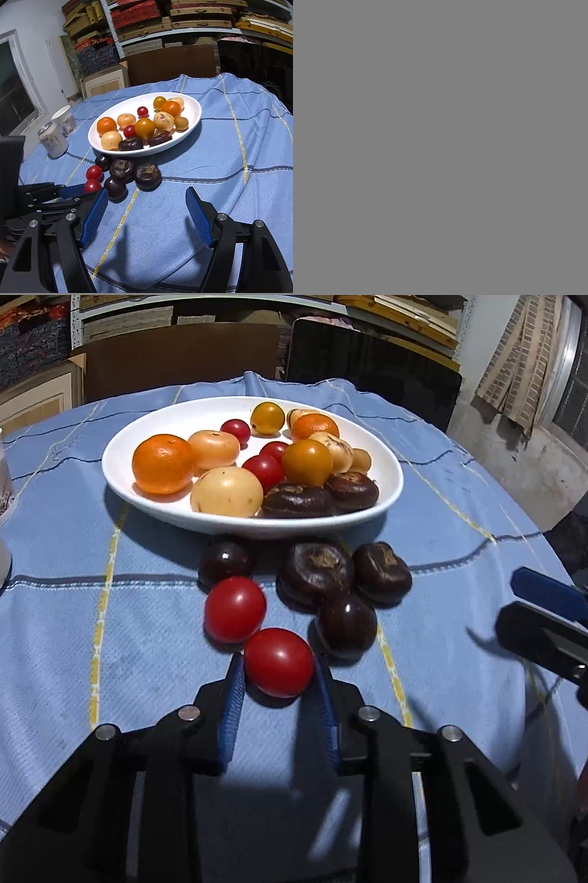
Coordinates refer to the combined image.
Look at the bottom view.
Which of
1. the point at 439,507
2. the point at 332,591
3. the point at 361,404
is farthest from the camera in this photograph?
the point at 361,404

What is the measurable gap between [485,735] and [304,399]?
511mm

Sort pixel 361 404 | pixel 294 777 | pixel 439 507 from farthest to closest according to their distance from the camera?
pixel 361 404 → pixel 439 507 → pixel 294 777

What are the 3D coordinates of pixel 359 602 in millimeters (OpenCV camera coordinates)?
(31, 6, 132)

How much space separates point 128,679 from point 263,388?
489mm

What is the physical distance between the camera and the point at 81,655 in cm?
11.1

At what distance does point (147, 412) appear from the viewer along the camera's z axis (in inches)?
12.03

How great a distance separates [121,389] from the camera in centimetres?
75.5

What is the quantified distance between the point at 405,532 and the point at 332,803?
20.3cm

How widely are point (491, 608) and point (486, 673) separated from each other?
56 millimetres

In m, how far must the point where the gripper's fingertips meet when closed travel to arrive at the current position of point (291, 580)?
0.043

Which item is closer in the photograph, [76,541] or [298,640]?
[298,640]

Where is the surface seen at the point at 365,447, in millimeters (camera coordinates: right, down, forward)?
(75, -147, 255)

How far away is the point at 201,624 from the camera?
137 mm

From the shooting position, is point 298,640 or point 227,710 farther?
point 298,640

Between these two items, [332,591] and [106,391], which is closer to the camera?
[332,591]

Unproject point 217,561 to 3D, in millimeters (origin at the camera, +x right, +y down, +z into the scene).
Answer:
(-39, -14, 137)

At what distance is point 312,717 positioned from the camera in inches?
4.74

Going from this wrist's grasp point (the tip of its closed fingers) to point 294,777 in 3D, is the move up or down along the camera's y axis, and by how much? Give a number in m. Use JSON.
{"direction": "down", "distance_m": 0.046}

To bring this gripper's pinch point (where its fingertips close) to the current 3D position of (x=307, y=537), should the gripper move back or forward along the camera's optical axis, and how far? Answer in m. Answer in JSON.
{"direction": "forward", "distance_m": 0.025}

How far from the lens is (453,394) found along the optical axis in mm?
1094

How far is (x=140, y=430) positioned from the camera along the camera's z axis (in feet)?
0.673

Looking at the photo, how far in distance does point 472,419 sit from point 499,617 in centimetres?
164.1

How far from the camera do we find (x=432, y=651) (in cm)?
15.5

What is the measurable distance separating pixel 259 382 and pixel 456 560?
1.497 ft

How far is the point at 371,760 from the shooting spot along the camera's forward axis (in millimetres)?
61

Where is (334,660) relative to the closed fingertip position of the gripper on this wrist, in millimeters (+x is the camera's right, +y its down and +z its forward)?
(29, 0, 11)
